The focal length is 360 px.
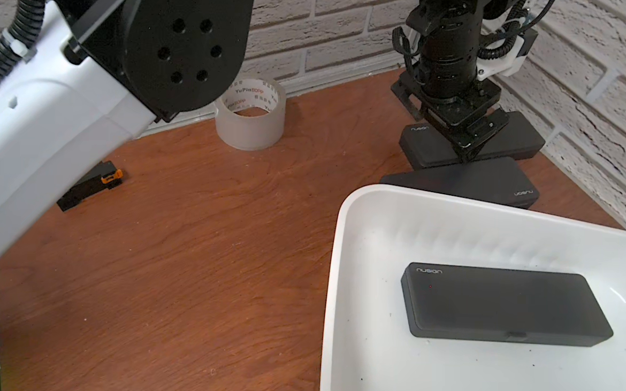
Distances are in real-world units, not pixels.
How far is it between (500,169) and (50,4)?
1.588ft

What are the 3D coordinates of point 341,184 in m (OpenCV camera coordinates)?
(0.034, -0.011, 0.476)

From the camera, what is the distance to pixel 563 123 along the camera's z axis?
0.556 meters

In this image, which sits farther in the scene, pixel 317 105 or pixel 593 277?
pixel 317 105

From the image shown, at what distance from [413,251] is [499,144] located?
218mm

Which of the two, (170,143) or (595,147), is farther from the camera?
(595,147)

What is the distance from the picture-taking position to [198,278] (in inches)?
14.52

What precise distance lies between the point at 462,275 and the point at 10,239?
36.7 cm

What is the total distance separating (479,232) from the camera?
391mm

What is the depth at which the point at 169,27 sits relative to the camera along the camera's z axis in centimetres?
14.8

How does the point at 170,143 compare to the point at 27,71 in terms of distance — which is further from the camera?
the point at 170,143

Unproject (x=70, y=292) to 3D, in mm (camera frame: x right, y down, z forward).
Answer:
(-243, 91, 340)

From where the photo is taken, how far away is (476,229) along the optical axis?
38.7cm

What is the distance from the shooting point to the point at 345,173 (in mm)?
488

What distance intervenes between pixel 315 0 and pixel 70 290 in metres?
0.495

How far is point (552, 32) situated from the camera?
545 mm

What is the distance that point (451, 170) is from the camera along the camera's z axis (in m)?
0.470
